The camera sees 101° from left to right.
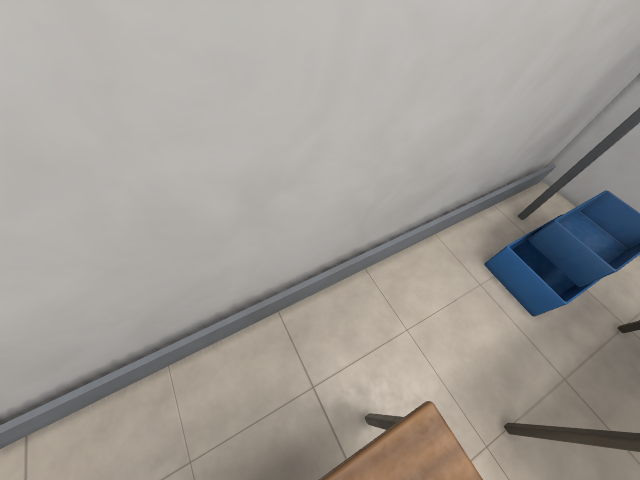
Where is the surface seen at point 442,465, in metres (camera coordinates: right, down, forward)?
(0.289, 0.533, 0.626)

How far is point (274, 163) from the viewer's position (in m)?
0.73

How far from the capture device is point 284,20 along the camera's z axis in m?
0.48

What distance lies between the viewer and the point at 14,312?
2.283 ft

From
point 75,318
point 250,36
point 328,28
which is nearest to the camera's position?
point 250,36

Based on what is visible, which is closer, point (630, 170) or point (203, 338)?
point (203, 338)

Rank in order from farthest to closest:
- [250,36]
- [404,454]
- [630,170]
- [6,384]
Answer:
[630,170] → [6,384] → [404,454] → [250,36]

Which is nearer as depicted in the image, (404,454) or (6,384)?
(404,454)

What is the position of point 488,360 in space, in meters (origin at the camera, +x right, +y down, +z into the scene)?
(0.916, 0.655, 1.442)

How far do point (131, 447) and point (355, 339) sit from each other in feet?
3.69

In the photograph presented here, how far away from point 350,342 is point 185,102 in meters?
1.32

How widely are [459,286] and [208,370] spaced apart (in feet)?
4.99

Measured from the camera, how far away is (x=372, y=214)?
4.231 ft

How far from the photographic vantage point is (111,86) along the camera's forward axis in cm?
43.4

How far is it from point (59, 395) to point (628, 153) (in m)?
3.44

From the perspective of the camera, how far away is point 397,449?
637 millimetres

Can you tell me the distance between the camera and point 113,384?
3.899 feet

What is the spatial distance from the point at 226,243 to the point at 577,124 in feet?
7.57

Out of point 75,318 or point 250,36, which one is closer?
point 250,36

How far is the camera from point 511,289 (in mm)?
1640

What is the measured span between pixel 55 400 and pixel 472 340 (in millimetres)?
1992

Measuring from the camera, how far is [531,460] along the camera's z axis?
122.0 centimetres

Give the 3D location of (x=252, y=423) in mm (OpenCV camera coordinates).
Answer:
(-314, 855, 1235)
